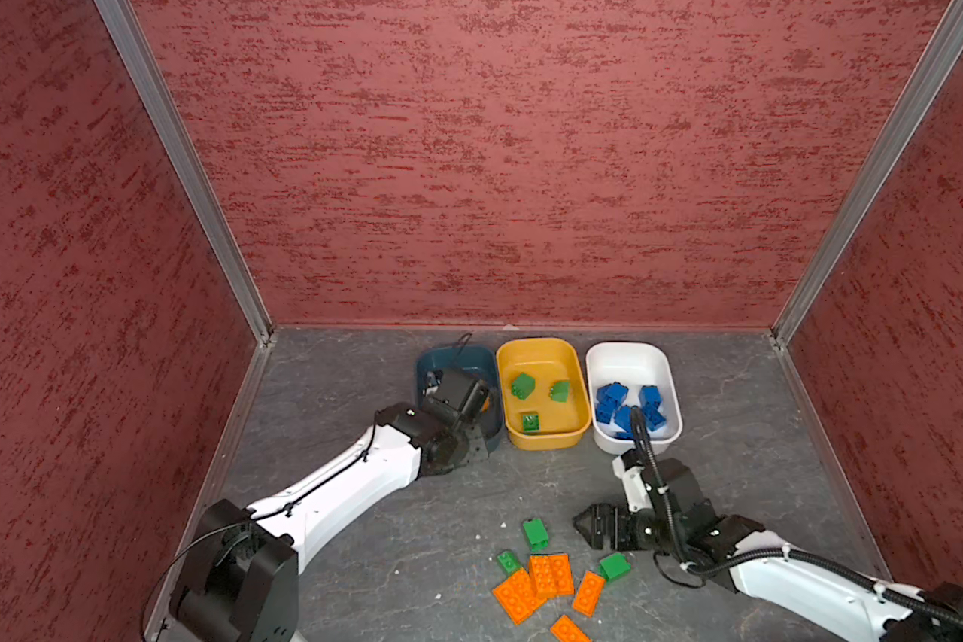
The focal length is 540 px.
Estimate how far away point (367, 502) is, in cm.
55.7
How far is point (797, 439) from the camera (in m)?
1.06
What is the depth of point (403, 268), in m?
1.14
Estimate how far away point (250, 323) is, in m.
1.24
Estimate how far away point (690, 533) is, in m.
0.68
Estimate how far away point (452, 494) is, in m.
0.98
